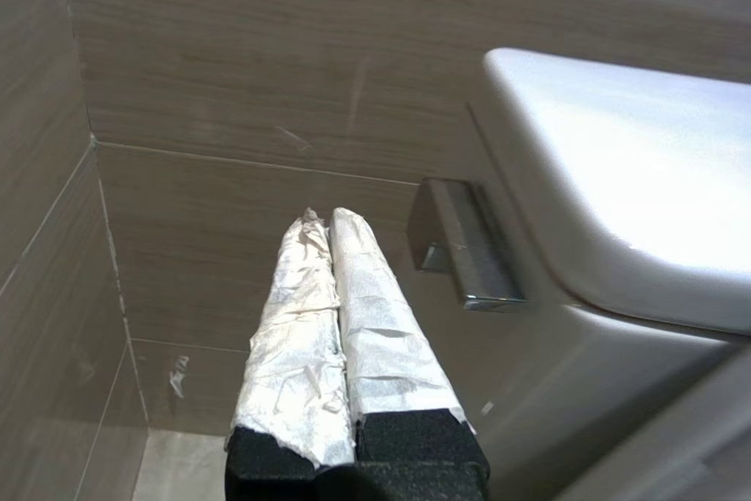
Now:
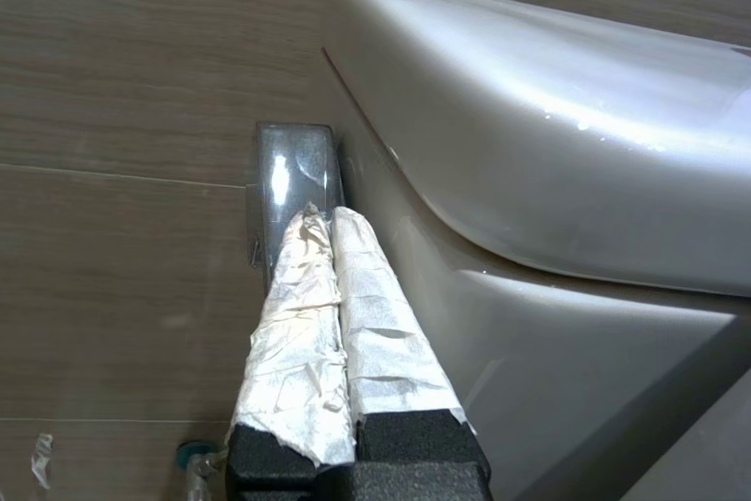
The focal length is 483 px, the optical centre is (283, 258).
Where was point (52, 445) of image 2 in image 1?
[188, 364]
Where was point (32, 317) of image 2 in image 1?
[185, 267]
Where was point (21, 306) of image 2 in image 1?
[179, 258]
